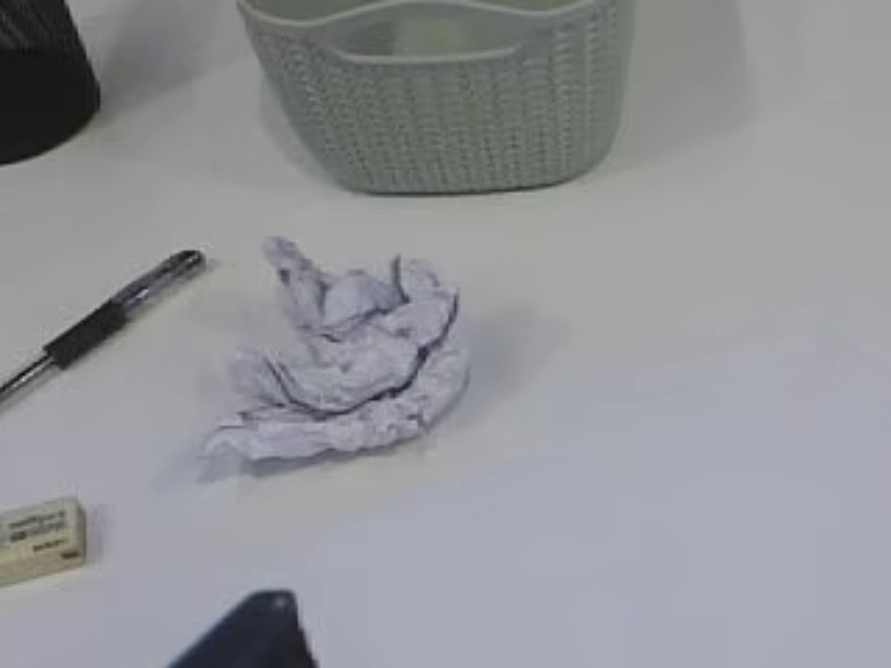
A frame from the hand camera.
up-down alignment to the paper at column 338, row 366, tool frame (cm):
down by 12.9
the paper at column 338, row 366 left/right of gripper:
left
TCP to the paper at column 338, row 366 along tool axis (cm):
32.7
